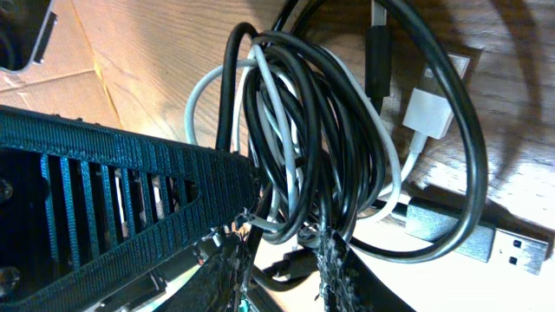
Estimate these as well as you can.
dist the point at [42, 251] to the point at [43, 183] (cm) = 1.7
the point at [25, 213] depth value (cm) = 6.6
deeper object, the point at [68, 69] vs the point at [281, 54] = point at [68, 69]
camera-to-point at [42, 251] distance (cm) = 6.8
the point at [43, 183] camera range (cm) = 6.7
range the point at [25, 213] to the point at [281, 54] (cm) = 8.6
